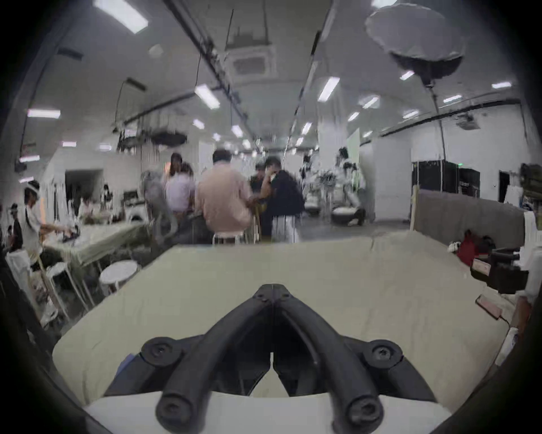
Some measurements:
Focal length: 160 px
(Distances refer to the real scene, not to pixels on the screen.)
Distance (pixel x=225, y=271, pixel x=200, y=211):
94 cm
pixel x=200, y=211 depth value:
149 cm
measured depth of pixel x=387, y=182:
272 cm
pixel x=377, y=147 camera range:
260 cm
